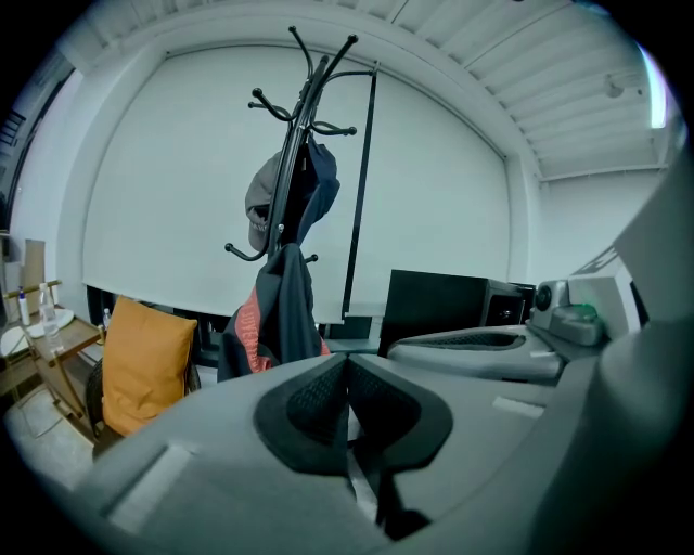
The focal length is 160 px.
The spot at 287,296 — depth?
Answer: 0.198 m
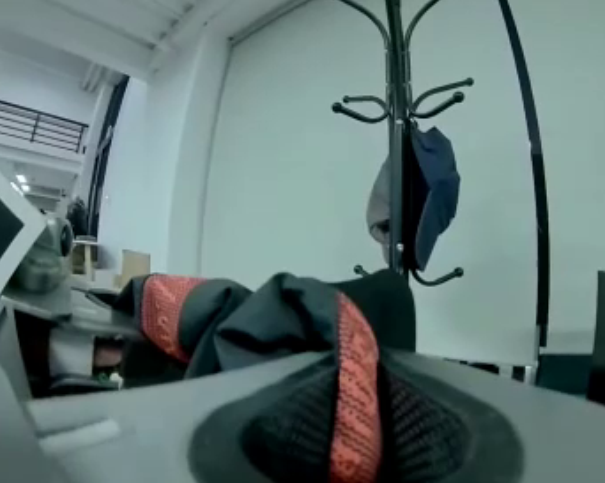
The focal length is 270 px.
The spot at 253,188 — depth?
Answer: 1.360 m
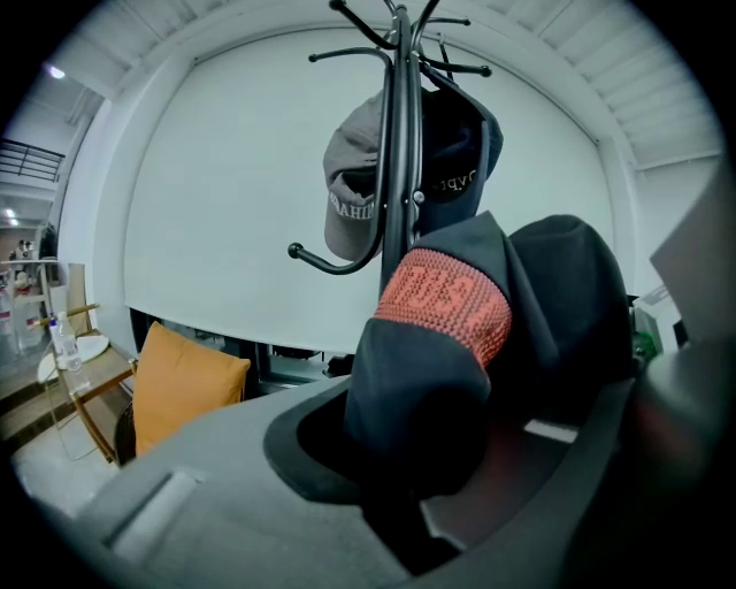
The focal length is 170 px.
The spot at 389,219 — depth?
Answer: 0.156 m
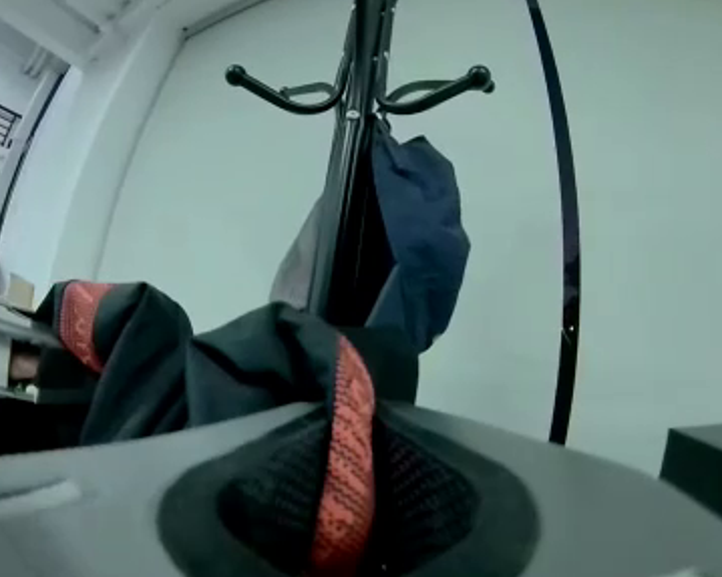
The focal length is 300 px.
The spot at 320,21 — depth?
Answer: 0.862 m
